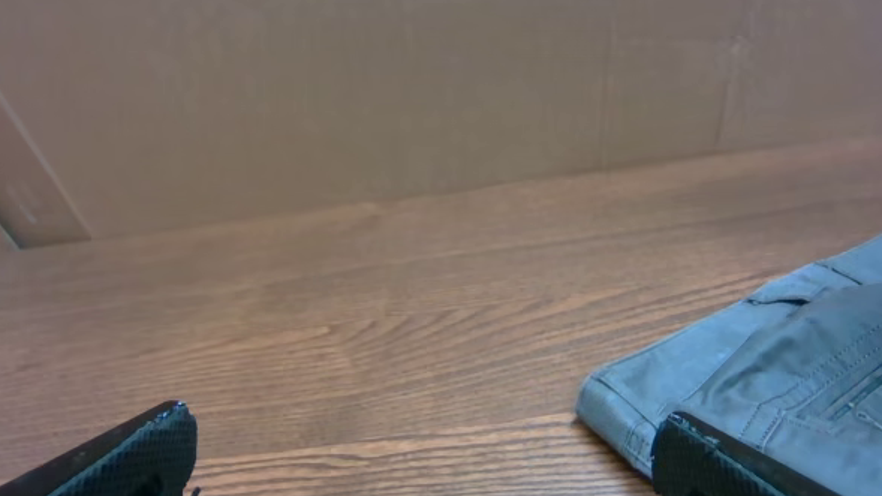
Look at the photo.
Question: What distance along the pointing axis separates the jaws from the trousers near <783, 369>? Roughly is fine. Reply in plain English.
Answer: The forward distance from the fingertips along the tool axis to the trousers near <783, 369> is 0.17 m.

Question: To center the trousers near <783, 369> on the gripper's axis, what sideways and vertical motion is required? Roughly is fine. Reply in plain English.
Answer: The sideways and vertical offset from the gripper's axis to the trousers near <783, 369> is 0.22 m right and 0.12 m down.

